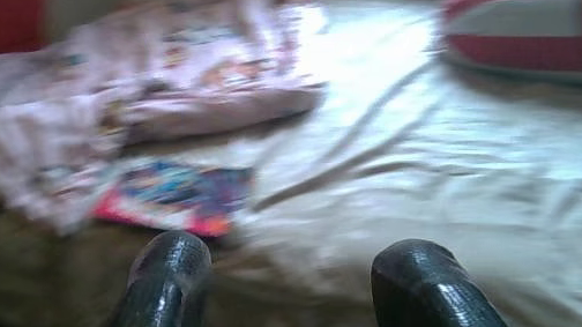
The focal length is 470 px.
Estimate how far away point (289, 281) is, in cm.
59.7
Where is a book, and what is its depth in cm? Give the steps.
Pixel: (174, 197)
Opposite edges: (109, 189), (241, 204)
Apparent size = √((241 − 109)² + (204 − 189)²) = 133 px
True size ≈ 20.5 cm
Depth = focal length × true size / apparent size = 470 × 20.5 / 133 = 72.4 cm
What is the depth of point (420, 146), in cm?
79.6
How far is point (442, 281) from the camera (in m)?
0.078
